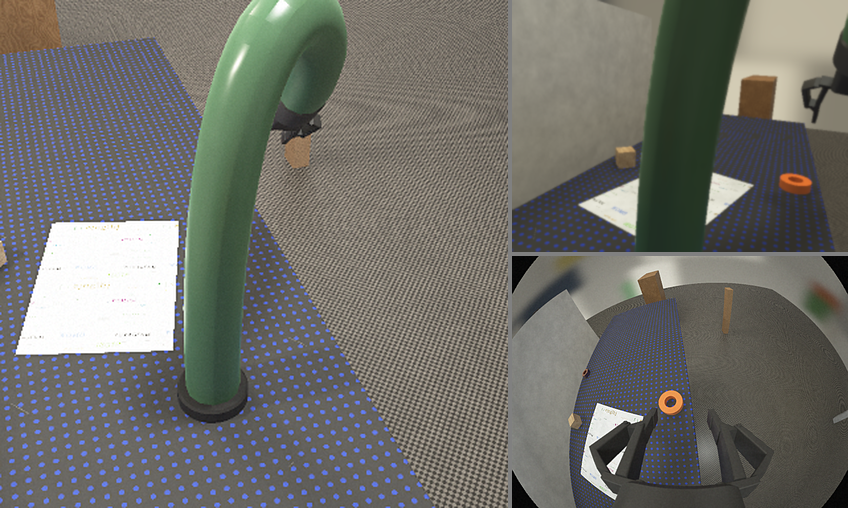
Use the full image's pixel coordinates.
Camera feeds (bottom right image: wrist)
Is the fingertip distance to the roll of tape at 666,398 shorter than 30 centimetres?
Yep.
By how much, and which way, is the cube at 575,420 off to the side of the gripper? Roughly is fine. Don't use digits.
Left thirty-nine centimetres.
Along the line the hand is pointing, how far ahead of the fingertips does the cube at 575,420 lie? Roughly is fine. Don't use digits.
Twelve centimetres.
